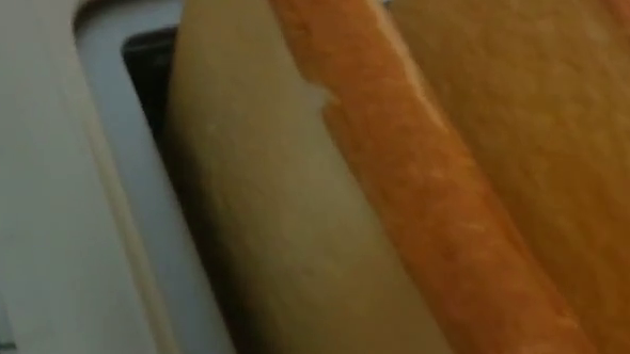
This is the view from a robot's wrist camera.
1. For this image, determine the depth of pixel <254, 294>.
About 16.4 centimetres
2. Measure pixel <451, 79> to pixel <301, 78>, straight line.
About 4.7 centimetres
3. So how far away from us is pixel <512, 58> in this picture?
About 16.3 centimetres
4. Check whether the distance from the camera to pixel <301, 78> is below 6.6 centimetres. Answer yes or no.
No
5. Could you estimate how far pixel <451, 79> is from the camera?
About 17.7 centimetres
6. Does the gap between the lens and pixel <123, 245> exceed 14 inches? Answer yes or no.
No
